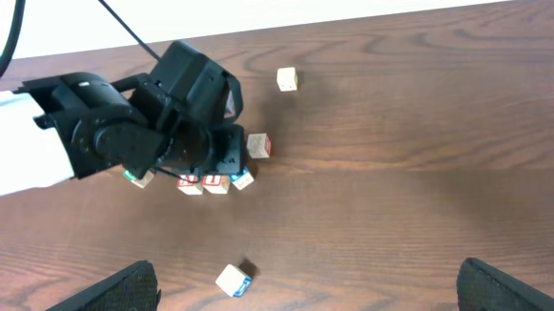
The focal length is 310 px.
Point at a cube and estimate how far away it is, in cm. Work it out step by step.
Location: (216, 182)
Edges: (202, 184), (229, 184)
Size in the image = 229 - 202 = 27 px
Actual size ≈ 4.1 cm
Depth = focal length × actual size / size in the image = 310 × 4.1 / 27 = 47.1 cm
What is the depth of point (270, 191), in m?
0.490
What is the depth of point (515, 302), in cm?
6.8
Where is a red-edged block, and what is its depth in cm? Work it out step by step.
Location: (189, 187)
Edges: (177, 184), (201, 184)
Size in the image = 201 - 177 = 24 px
Actual size ≈ 3.7 cm
Depth = focal length × actual size / size in the image = 310 × 3.7 / 24 = 47.8 cm
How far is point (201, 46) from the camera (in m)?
0.684
